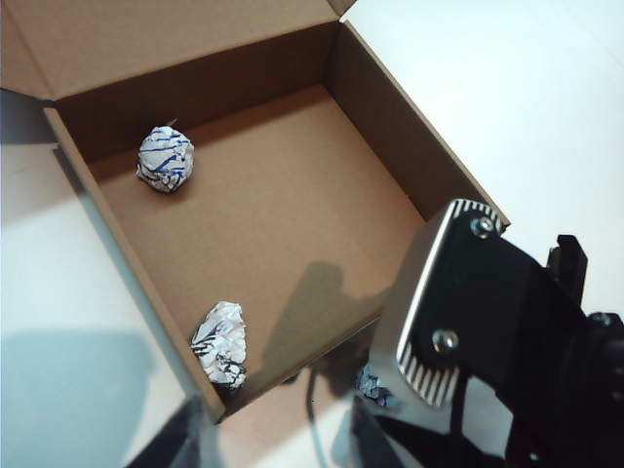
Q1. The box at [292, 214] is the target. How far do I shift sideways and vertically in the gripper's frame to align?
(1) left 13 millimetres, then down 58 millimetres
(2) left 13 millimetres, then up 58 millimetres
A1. (1)

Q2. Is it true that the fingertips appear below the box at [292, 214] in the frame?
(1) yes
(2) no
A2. (1)

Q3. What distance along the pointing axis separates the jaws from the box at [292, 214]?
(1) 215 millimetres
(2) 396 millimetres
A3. (1)

